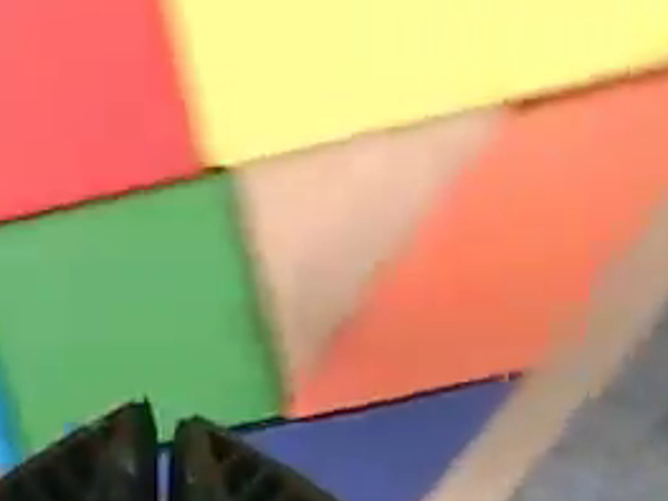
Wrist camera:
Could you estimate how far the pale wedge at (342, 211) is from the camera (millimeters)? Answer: 148 mm
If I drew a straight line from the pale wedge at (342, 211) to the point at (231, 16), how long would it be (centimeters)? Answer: 2.9 cm
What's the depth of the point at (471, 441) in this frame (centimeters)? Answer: 16.5 cm
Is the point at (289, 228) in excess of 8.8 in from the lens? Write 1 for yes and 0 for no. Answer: 0
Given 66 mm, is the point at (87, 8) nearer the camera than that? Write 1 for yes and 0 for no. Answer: 0
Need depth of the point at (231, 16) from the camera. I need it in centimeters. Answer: 13.7 cm
